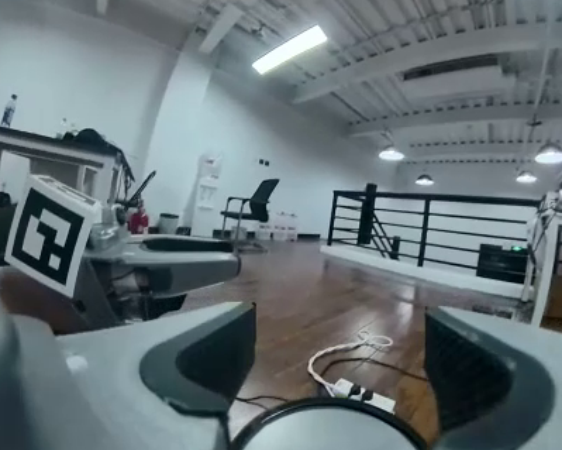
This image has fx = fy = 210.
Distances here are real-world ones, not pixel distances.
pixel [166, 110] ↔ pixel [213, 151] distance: 0.88 metres
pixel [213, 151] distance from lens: 3.16 metres
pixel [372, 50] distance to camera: 2.14 metres
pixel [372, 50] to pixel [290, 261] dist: 3.00 metres
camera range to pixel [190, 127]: 2.76 metres
